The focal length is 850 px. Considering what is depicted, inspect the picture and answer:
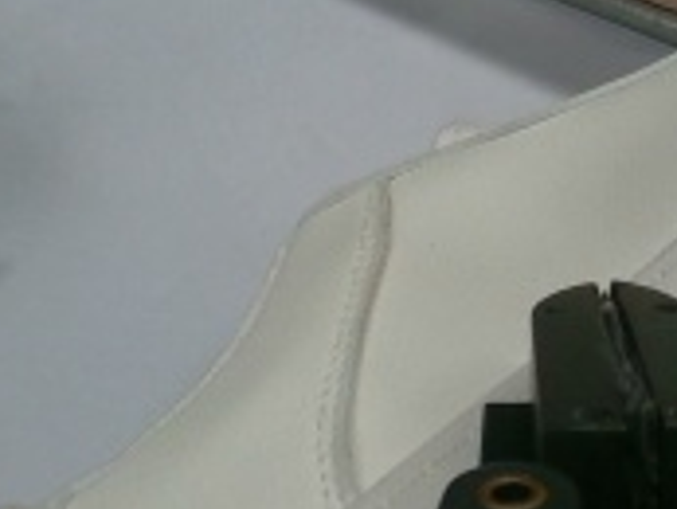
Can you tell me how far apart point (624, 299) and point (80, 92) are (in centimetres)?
27.7

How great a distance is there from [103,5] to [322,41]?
0.332 feet

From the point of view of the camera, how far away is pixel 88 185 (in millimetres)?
306

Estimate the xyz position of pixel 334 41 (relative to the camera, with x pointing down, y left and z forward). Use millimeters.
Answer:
(-79, 0, 328)

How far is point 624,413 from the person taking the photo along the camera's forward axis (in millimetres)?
77

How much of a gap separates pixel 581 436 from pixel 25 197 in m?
0.266

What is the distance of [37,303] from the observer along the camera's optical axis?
276 mm

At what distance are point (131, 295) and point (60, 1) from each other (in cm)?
17.3

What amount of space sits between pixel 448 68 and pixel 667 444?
0.246 meters

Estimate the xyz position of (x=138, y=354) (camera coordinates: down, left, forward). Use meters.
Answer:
(0.028, 0.053, 0.254)

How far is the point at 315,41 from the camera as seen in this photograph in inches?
13.03

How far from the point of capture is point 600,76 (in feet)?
0.927

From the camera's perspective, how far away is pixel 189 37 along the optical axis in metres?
0.349

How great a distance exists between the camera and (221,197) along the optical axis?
287 mm

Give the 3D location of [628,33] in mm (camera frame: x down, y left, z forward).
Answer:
(-80, -103, 295)

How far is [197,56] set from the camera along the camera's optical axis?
1.117 feet

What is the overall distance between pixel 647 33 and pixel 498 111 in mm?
63

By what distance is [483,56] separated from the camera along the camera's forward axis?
0.997ft
